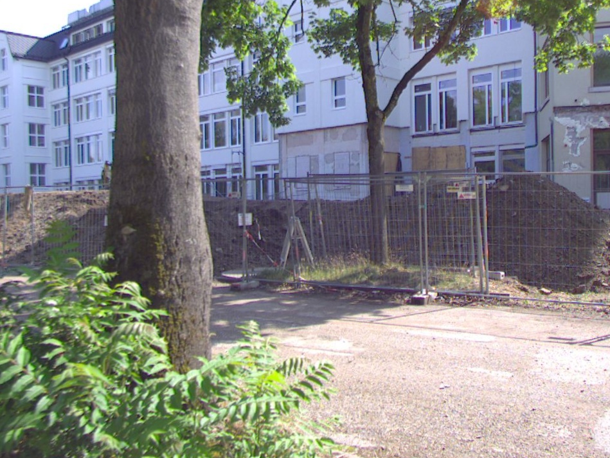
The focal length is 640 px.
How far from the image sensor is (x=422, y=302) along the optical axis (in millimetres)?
9927

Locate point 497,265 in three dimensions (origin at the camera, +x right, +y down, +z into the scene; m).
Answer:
(3.70, 0.68, 12.29)

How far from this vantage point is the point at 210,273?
13.7 metres

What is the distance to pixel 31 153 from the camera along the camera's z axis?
66695 millimetres

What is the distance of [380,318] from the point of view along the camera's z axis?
8.63 m

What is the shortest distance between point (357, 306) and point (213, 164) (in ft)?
136

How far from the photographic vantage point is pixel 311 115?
37936 mm

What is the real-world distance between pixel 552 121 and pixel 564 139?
1691mm

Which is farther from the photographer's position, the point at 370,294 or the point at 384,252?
the point at 384,252

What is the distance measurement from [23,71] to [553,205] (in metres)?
64.7

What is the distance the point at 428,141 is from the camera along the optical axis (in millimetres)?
36800

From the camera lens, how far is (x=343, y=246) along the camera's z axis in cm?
1468

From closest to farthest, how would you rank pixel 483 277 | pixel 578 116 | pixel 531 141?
pixel 483 277
pixel 578 116
pixel 531 141

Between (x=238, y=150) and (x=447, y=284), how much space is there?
38252 mm

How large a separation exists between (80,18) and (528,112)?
32.6 m

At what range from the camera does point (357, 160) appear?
35966 mm

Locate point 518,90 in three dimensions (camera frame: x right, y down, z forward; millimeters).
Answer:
(13594, -8498, 40389)

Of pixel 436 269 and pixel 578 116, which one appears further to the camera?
pixel 578 116

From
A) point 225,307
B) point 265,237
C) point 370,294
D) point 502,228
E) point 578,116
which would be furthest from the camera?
point 578,116

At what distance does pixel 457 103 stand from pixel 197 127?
23639 millimetres

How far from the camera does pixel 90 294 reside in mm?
10677

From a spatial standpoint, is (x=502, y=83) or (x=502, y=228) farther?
(x=502, y=83)

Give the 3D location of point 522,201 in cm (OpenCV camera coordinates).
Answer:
(467, -58, 1363)
